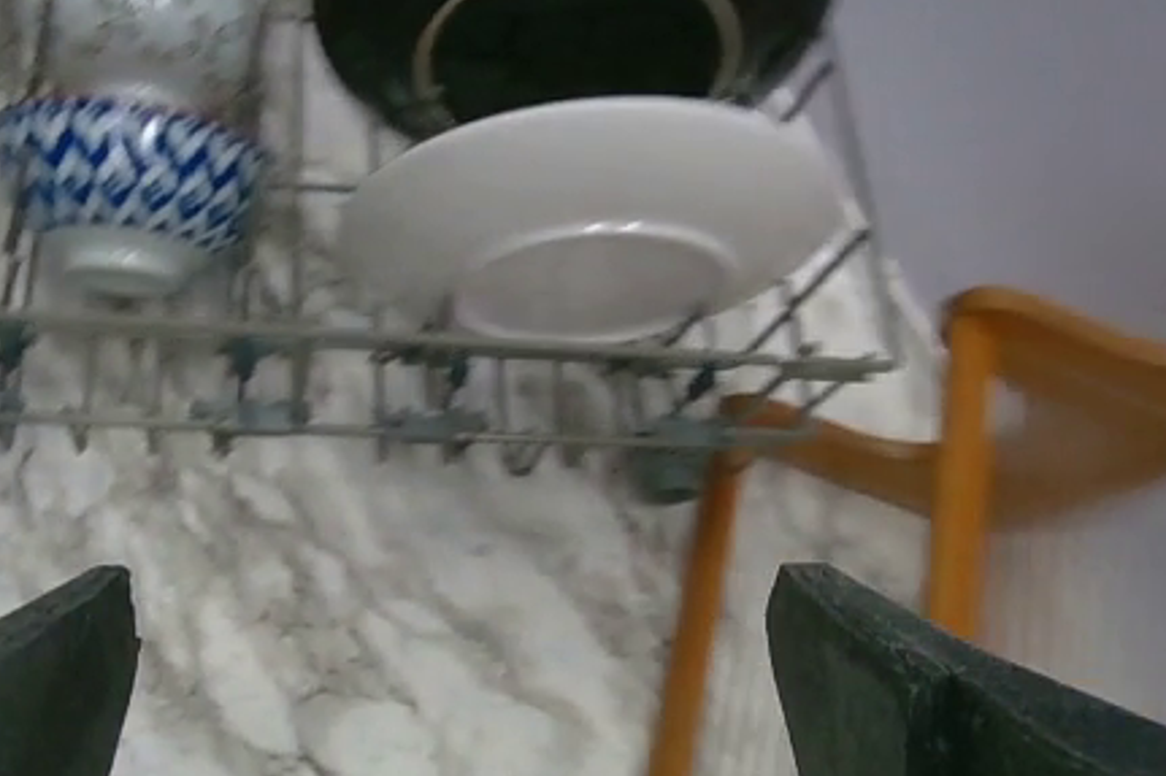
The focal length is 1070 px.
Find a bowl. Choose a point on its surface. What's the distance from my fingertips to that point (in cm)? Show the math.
Where the fingertips would meet: at (453, 582), depth: about 14.9 cm
Bowl: at (133, 190), depth: about 41.7 cm
Forward = object depth - fingertip depth = 41.7 - 14.9 = 26.8 cm
Right of the fingertips: about -13.8 cm
Down from the fingertips: about -12.1 cm
Distance = sqrt(forward^2 + right^2 + down^2) = sqrt(26.8^2 + (-13.8)^2 + (-12.1)^2) = 32.5 cm
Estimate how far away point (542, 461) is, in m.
0.538
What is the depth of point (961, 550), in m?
0.388
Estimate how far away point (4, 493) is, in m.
0.467
